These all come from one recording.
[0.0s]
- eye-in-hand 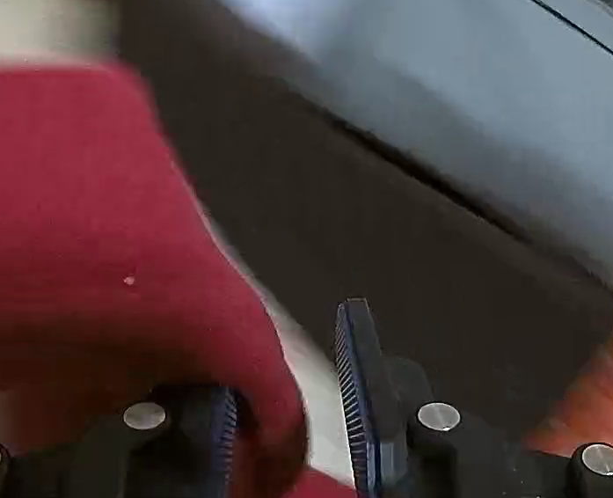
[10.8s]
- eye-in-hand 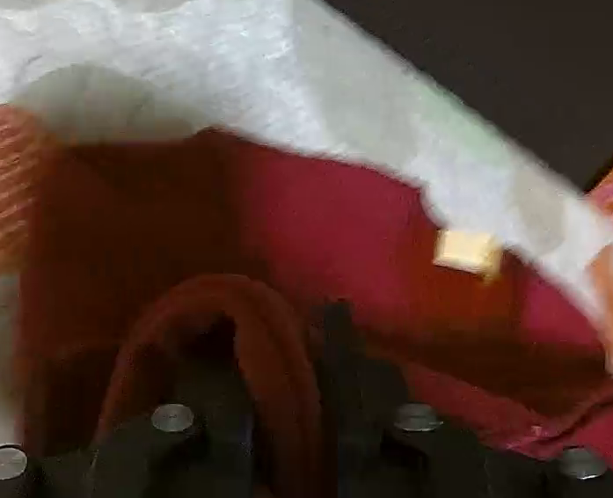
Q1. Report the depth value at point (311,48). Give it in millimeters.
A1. ~260mm

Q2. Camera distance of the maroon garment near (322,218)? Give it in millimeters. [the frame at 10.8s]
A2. ~210mm

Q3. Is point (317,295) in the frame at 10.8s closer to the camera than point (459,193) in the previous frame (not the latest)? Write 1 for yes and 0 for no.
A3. 1

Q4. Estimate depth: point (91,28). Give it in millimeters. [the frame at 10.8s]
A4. ~183mm

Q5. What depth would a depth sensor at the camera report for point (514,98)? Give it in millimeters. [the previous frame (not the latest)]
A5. ~363mm

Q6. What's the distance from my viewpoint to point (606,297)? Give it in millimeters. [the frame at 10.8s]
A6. ~389mm

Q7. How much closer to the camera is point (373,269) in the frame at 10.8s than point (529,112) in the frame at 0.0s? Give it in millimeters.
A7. 138mm

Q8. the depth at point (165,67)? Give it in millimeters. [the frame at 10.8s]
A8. ~201mm

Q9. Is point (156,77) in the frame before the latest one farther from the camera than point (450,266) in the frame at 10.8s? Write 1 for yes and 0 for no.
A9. 1

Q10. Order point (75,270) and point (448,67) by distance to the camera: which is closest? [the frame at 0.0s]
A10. point (75,270)

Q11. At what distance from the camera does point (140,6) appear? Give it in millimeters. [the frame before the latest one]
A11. ~349mm

